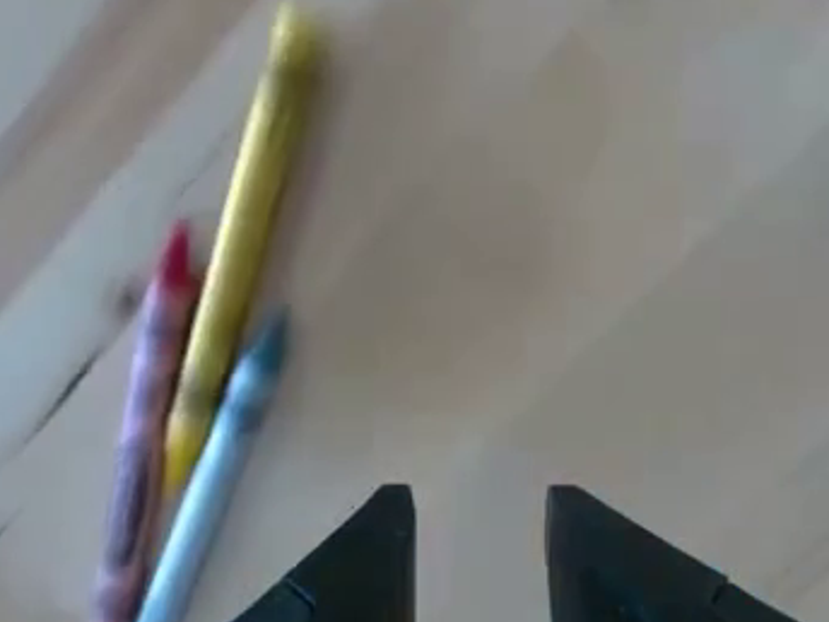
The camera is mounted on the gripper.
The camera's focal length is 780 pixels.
Input: how far sideways is the red crayon at 162,321 from the tool tip
No need to be exact.
Output: 59 mm to the left
Input: Lateral offset, tool tip to the yellow crayon at 275,119? No need to be exact.
Output: 36 mm to the left
Input: Does the end effector have to travel left to line up with the pale grey-blue crayon at 254,379?
Output: yep
Input: Distance the end effector must still advance to come level with the yellow crayon at 275,119? No need to be exact.
Output: 52 mm
Input: What's the camera's distance to the pale grey-blue crayon at 254,379? No need to be exact.
Output: 152 mm
